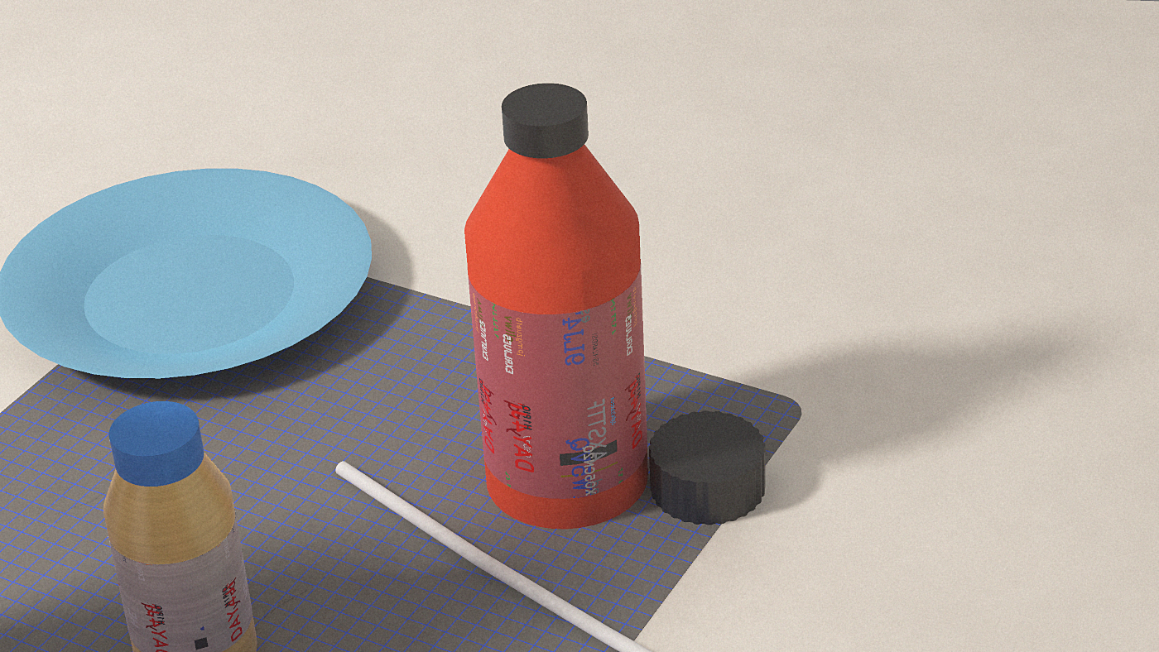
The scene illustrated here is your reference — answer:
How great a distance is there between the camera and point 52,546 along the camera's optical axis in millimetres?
889

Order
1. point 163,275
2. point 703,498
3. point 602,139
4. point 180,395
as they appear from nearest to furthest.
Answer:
1. point 703,498
2. point 180,395
3. point 163,275
4. point 602,139

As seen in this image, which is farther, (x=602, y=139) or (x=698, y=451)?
(x=602, y=139)

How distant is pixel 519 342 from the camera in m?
0.836

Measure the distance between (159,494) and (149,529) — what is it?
1.3 cm

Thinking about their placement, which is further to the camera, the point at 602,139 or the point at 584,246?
the point at 602,139

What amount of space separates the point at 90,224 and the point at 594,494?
30.6 centimetres

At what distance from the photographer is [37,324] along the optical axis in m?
0.986

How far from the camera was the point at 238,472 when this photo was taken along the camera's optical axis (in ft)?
3.019

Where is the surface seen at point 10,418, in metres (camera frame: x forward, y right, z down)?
(0.956, -0.234, 0.038)

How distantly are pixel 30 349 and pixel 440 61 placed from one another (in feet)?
1.014

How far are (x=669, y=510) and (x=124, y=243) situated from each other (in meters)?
0.309

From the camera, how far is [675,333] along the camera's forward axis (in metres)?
0.984

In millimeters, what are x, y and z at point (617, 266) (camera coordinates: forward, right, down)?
(826, 14, -21)

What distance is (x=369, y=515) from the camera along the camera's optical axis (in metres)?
0.895

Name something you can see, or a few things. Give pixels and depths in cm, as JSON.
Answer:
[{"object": "cap", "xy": [707, 467], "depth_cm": 87.7}, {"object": "plate", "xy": [184, 273], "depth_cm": 103.1}]

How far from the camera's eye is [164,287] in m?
1.023

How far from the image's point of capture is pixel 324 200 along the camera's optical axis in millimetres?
1051
